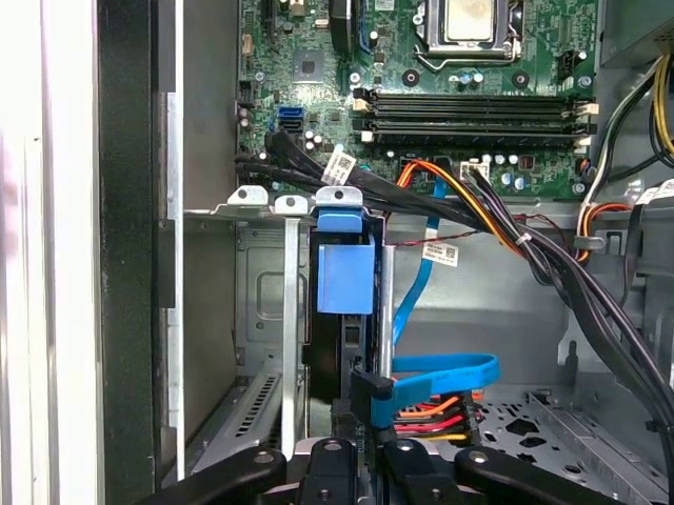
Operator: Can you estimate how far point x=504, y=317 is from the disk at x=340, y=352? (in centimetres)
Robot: The distance is about 19.7 cm.
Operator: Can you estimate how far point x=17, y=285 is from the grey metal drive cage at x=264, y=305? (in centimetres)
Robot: The distance is about 20.2 cm.
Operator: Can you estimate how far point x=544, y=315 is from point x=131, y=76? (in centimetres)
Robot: The distance is about 30.6 cm.
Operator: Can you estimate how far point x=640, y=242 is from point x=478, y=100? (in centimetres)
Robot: The distance is about 13.4 cm.
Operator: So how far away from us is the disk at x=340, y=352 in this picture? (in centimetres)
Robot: Depth: 16.6 cm.
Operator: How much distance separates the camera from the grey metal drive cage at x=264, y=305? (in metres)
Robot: Depth: 0.317 m.
